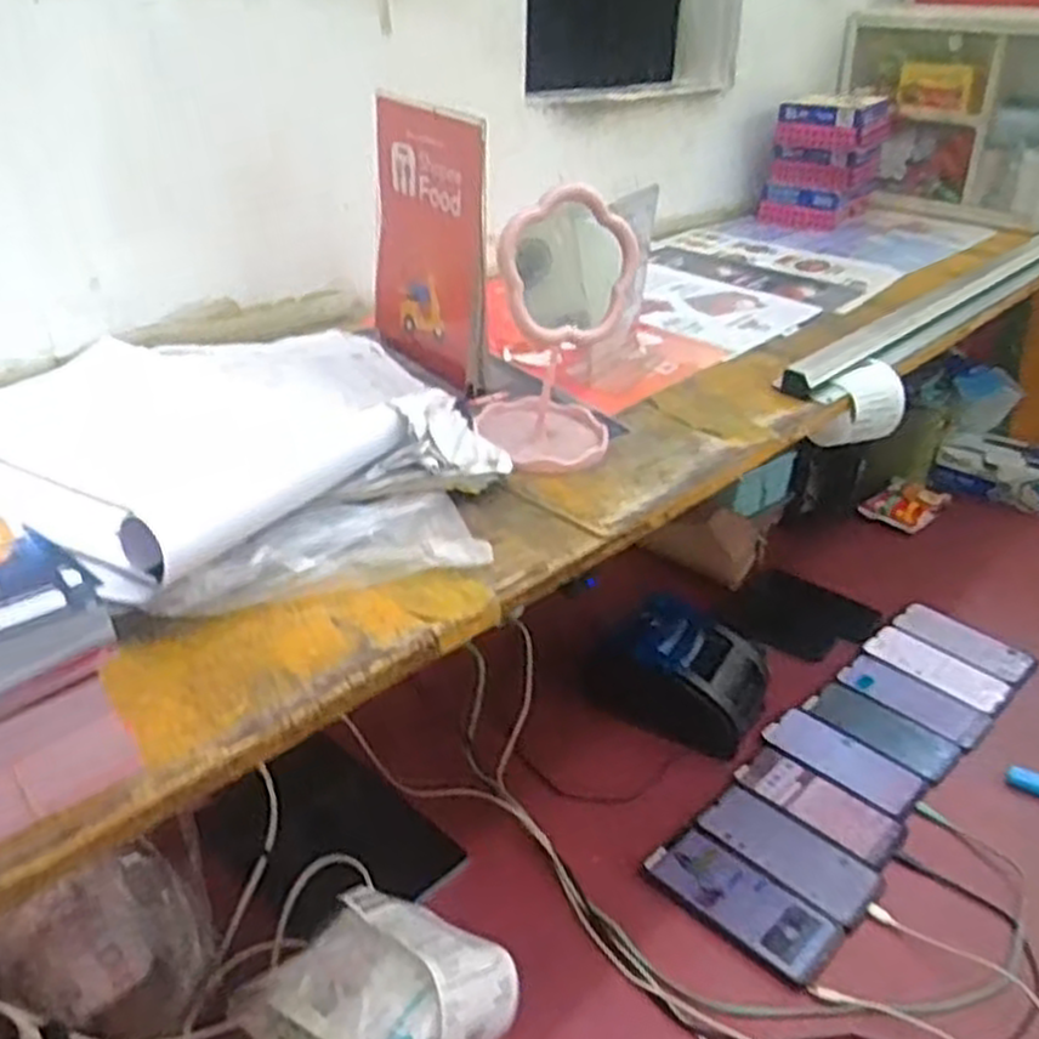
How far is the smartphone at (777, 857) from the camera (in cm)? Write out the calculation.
Opposite edges: (712, 805), (869, 905)
Actual size across the view ~ 17.8 cm
Apparent size = sqrt((869 - 712)**2 + (905 - 805)**2) = 186 px
Focal length ~ 920 px
Distance from the camera = focal length * actual size / apparent size = 920 * 17.8 / 186 = 88.0 cm
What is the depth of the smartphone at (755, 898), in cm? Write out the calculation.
Opposite edges: (658, 849), (827, 963)
Actual size across the view ~ 18.5 cm
Apparent size = sqrt((827 - 658)**2 + (963 - 849)**2) = 204 px
Distance from the camera = focal length * actual size / apparent size = 920 * 18.5 / 204 = 83.4 cm
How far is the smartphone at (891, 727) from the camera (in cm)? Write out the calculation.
Opposite edges: (819, 692), (951, 769)
Actual size across the view ~ 17.3 cm
Apparent size = sqrt((951 - 819)**2 + (769 - 692)**2) = 153 px
Distance from the camera = focal length * actual size / apparent size = 920 * 17.3 / 153 = 104.0 cm
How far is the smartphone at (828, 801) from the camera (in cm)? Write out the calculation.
Opposite edges: (748, 761), (897, 849)
Actual size across the view ~ 17.5 cm
Apparent size = sqrt((897 - 748)**2 + (849 - 761)**2) = 173 px
Distance from the camera = focal length * actual size / apparent size = 920 * 17.5 / 173 = 93.1 cm
